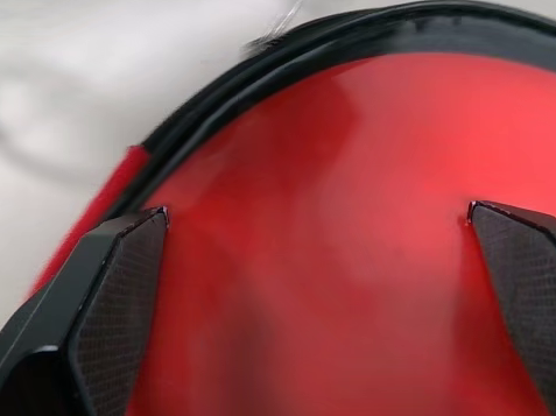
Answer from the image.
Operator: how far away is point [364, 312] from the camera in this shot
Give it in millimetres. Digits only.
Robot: 96
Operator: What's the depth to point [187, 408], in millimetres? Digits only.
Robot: 88
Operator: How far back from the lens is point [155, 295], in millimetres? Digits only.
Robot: 97
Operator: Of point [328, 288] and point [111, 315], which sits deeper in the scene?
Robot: point [328, 288]
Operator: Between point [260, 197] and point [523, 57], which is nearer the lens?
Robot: point [260, 197]
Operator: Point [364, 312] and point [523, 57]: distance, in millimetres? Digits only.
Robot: 87
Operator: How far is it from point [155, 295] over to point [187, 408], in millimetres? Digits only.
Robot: 23
